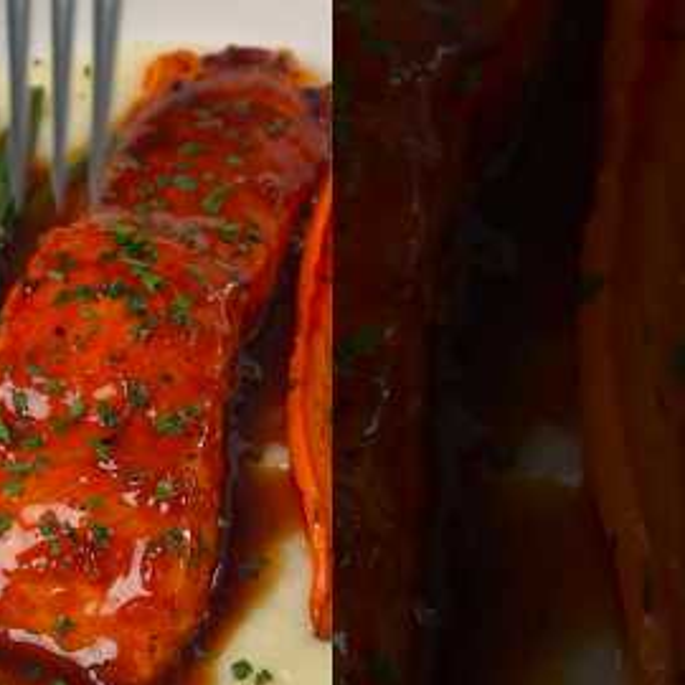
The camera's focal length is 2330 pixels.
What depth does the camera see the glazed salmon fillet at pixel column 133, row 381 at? 463 mm
